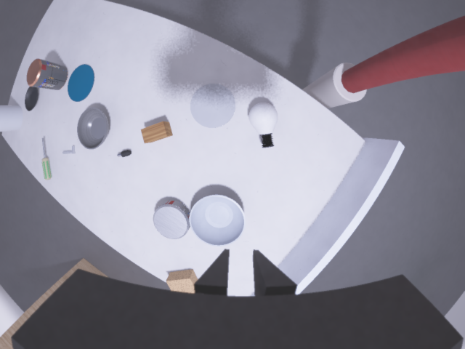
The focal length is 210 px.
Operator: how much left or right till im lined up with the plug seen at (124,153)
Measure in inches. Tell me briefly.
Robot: 10.0 inches to the left, roughly.
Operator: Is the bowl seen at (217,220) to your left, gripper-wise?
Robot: Yes.
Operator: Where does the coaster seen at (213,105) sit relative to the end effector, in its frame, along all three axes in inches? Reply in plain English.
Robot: 2.0 inches to the left, 5.2 inches up and 12.1 inches forward, gripper frame.
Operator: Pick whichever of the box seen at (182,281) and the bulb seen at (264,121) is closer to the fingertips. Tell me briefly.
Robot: The bulb.
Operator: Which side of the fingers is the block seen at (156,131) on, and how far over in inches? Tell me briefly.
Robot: Around 6.3 inches to the left.
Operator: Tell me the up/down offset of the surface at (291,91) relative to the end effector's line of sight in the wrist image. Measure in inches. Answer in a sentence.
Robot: Jog 6.5 inches up.
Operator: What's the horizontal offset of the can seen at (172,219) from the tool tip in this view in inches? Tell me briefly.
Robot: Approximately 5.5 inches to the left.
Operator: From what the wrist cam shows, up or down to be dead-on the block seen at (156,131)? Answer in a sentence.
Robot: Shift up.
